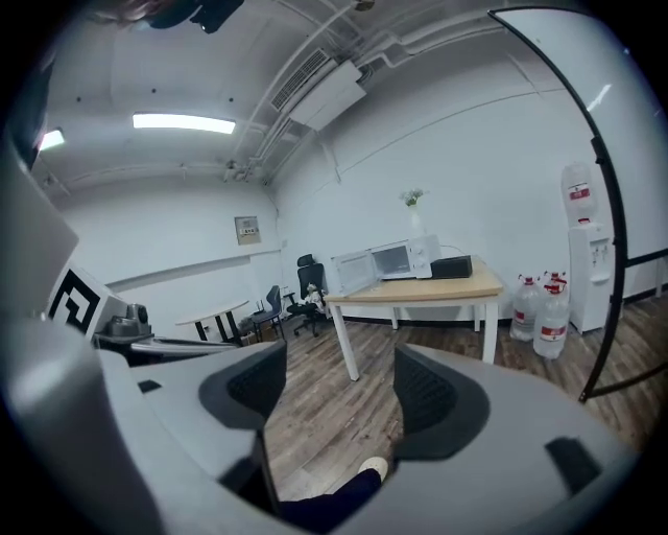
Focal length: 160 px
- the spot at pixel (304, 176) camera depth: 2.55 metres
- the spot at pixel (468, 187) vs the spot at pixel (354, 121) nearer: the spot at pixel (468, 187)
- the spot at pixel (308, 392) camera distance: 1.09 metres
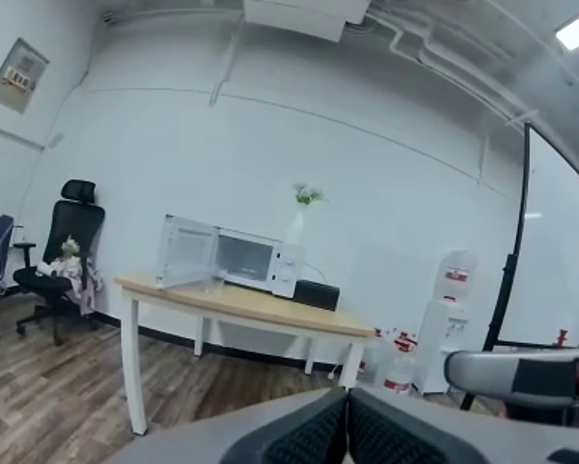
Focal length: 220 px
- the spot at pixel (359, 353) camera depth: 0.77 metres
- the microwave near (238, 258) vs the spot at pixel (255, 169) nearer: the microwave near (238, 258)
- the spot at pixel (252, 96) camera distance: 1.96 metres
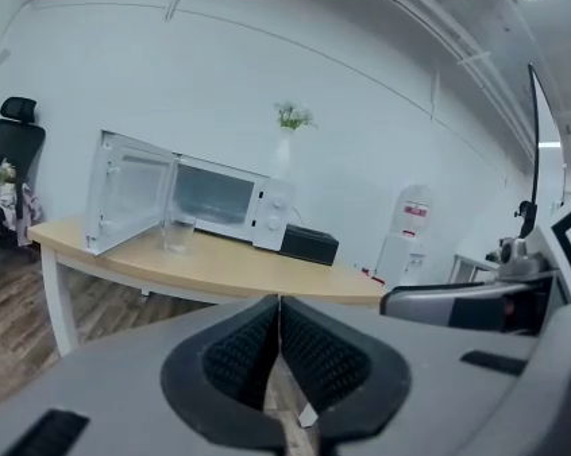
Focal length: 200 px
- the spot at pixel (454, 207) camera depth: 2.15 metres
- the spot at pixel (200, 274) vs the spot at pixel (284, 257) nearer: the spot at pixel (200, 274)
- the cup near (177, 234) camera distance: 0.48 metres
